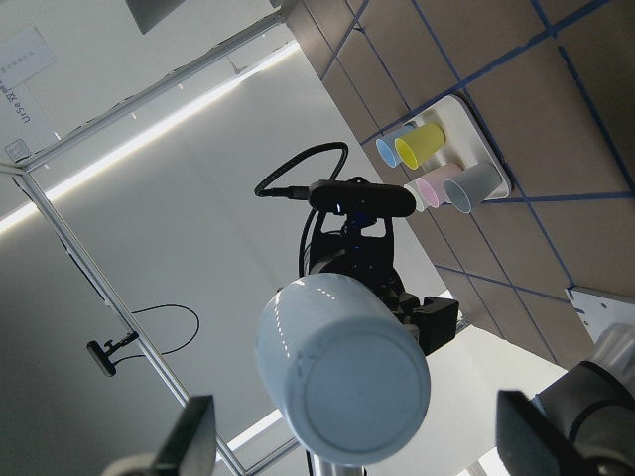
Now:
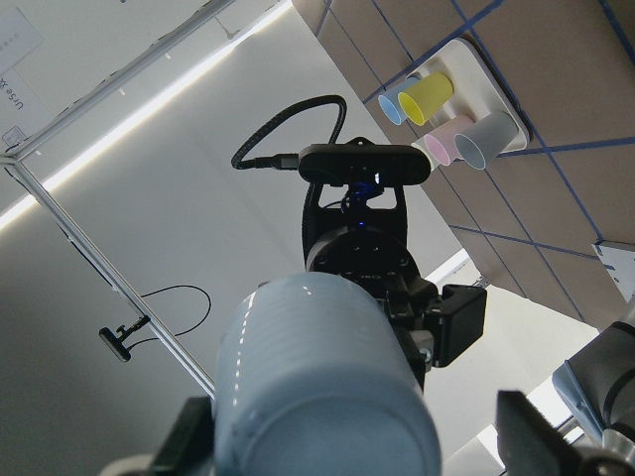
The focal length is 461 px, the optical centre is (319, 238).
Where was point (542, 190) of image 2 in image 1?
[521, 236]
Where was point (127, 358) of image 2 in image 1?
[112, 373]
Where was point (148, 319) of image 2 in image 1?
[136, 336]
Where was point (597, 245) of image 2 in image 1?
[569, 290]
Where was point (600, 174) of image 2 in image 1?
[572, 224]
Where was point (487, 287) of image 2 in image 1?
[468, 327]
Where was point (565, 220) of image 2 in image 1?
[541, 265]
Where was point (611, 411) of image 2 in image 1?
[575, 441]
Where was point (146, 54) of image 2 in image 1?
[161, 82]
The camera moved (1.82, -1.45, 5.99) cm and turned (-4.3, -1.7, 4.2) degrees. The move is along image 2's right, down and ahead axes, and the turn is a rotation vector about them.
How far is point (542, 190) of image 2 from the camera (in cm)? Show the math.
Same point in image 1: (521, 236)
Lens distortion: small
Corrected for the turn = (521, 236) rotated by (4.3, 1.7, -4.2) degrees = (536, 185)
Shift in x = 536 - 542 = -6 px, too small to triangulate
Depth by eye: about 84.6 cm
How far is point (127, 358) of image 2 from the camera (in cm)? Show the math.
Same point in image 1: (112, 373)
Lens distortion: small
Corrected for the turn = (112, 373) rotated by (4.3, 1.7, -4.2) degrees = (141, 349)
Shift in x = 141 - 127 = 14 px
Pixels from centre = 141 - 319 = -178 px
Depth = (focal length * move right - pixels from centre * move ahead) / shift = (461 * 1.82 - (-178) * 5.99) / 14 = (839.02 - (-1066.22)) / 14 = 1905.24 / 14 = 136.1 cm
